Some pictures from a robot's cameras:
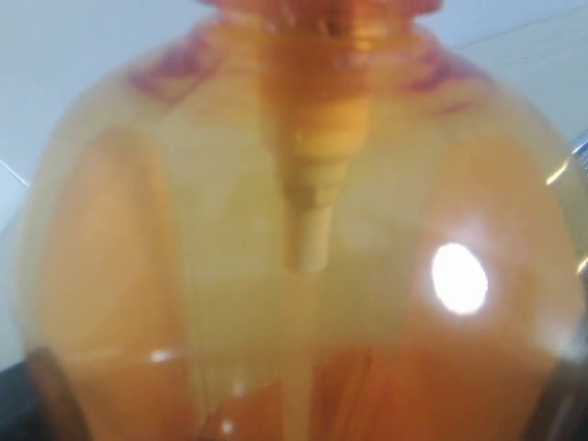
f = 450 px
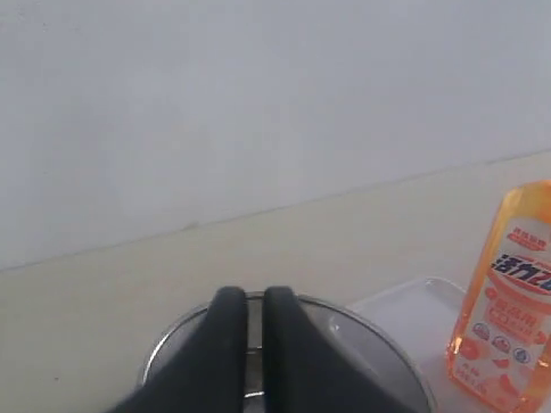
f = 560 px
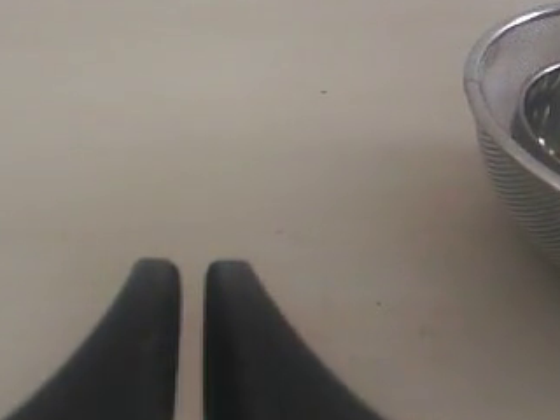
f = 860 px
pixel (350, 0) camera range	65.1 centimeters
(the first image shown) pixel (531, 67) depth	38.7 centimeters
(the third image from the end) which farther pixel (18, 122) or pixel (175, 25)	Pixel (18, 122)
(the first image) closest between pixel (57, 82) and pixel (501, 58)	Pixel (501, 58)
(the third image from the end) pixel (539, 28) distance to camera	41.5 centimeters
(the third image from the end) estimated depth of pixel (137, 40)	46.6 centimeters
